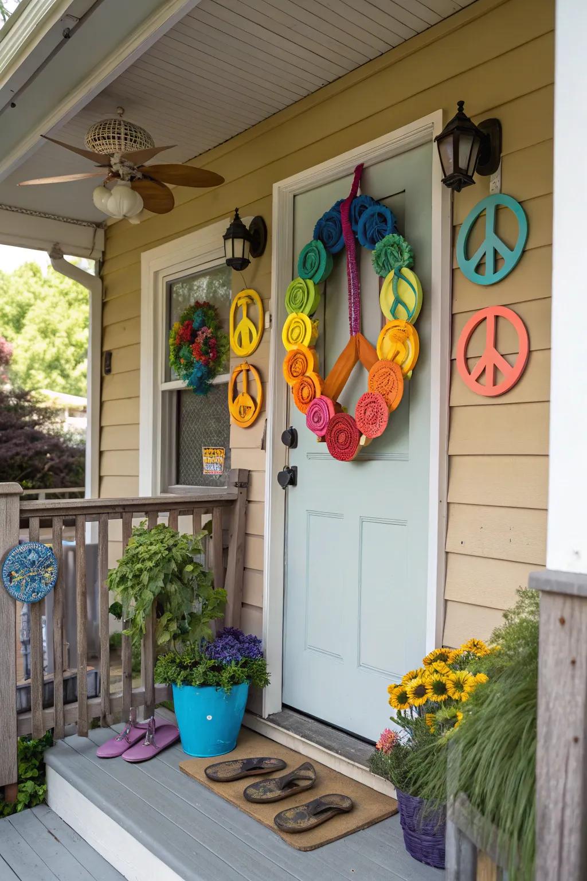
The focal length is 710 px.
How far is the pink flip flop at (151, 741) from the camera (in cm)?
277.3
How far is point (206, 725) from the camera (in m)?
2.680
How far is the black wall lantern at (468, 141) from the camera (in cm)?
218.8
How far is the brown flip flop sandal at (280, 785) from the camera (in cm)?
241.0
